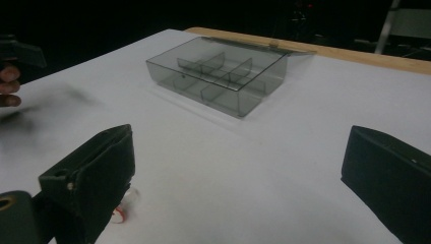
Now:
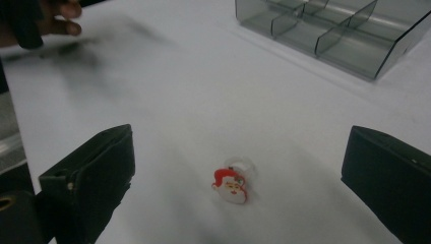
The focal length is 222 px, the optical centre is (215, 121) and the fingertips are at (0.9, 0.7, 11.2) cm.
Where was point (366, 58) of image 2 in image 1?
[239, 102]
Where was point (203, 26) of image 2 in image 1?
[129, 88]
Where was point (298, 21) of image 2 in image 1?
[198, 79]
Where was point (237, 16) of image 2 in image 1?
[153, 78]
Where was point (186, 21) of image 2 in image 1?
[116, 85]
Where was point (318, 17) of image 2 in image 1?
[211, 75]
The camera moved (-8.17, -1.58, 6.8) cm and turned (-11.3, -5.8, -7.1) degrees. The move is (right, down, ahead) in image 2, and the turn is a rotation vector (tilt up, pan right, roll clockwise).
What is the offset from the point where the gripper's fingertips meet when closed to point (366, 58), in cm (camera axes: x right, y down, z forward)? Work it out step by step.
Match in image 1: (239, 102)
Lens distortion: small
Corrected for the turn = (239, 102) rotated by (11.3, 5.8, 7.1) degrees = (269, 61)
Parallax in x = 269 − 366 = -97 px
Pixels from centre = 269 − 215 = 54 px
Depth = (focal length × move right − pixels from centre × move ahead) ÷ parallax = (222 × (-8.17) − 54 × 6.8) ÷ (-97) = (-1813.74 − 367.2) ÷ (-97) = -2180.94 ÷ (-97) = 22.5 cm
Right of the camera ≈ 15.5 cm
Down from the camera ≈ -6.5 cm
From the fingertips = (right, down, depth) − fingertips = (15.5, -6.5, 22.5) − (0.9, 0.7, 11.2) = (14.6, -7.2, 11.3) cm
Between the fingers? no
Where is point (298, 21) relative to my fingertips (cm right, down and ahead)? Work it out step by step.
Match in image 1: (198, 79)
Lens distortion: small
Corrected for the turn = (198, 79) rotated by (11.3, 5.8, 7.1) degrees = (229, 31)
Parallax in x = 229 − 298 = -69 px
Pixels from centre = 229 − 215 = 14 px
Depth = (focal length × move right − pixels from centre × move ahead) ÷ parallax = (222 × (-8.17) − 14 × 6.8) ÷ (-69) = (-1813.74 − 95.2) ÷ (-69) = -1908.94 ÷ (-69) = 27.7 cm
Right of the camera ≈ 10.5 cm
Down from the camera ≈ -12.6 cm
From the fingertips = (right, down, depth) − fingertips = (10.5, -12.6, 27.7) − (0.9, 0.7, 11.2) = (9.6, -13.3, 16.5) cm
Between the fingers? no
